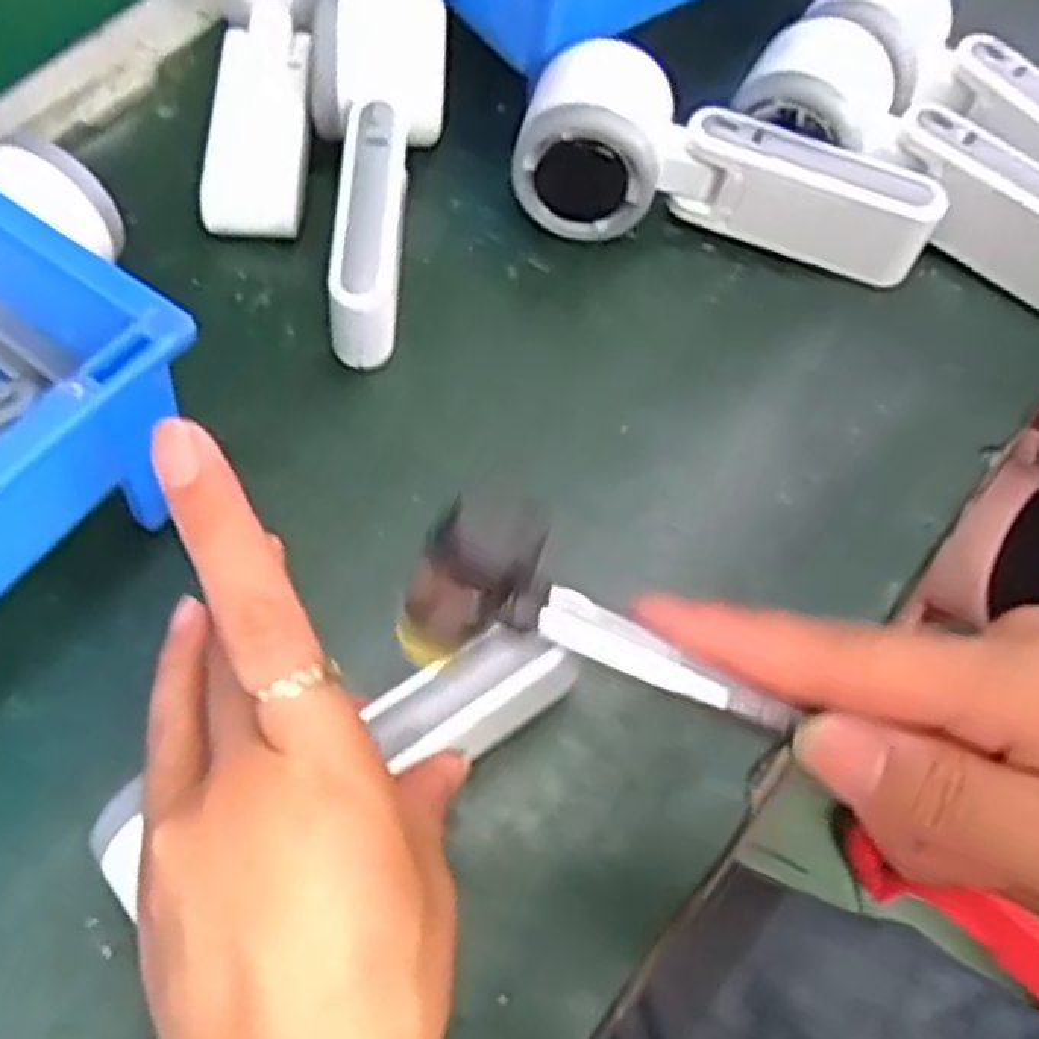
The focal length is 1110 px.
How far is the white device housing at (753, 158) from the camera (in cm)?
45.0
